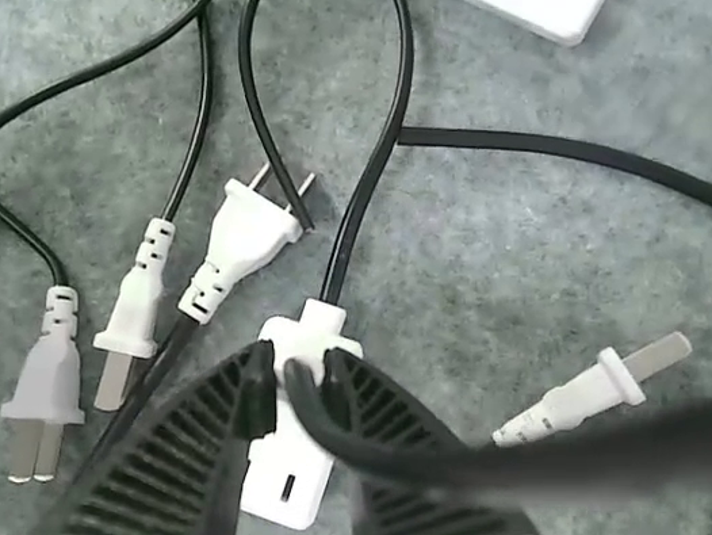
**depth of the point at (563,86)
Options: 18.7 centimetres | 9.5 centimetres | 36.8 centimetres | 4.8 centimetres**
18.7 centimetres

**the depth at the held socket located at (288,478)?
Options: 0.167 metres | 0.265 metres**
0.167 metres

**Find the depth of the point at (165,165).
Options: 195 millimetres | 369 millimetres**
195 millimetres

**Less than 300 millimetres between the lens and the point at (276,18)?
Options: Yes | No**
Yes

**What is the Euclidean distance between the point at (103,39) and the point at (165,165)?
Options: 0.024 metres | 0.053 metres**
0.053 metres

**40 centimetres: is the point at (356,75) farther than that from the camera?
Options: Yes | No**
No

